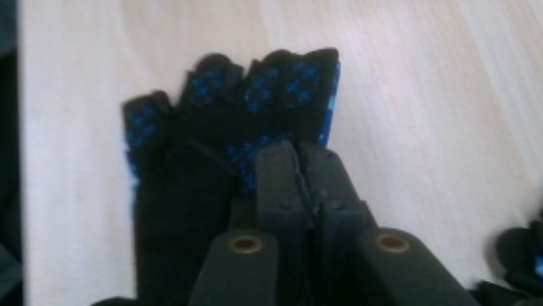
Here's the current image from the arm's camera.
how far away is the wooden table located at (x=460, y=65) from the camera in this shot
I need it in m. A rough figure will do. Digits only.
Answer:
0.17
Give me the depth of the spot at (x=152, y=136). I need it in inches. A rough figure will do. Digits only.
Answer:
6
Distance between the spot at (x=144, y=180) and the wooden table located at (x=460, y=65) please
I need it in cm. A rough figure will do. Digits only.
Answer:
13
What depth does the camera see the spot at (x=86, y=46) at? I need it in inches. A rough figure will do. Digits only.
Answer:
7
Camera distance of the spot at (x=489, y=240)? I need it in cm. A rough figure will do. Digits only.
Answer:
15
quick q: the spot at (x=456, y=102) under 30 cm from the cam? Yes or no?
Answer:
yes
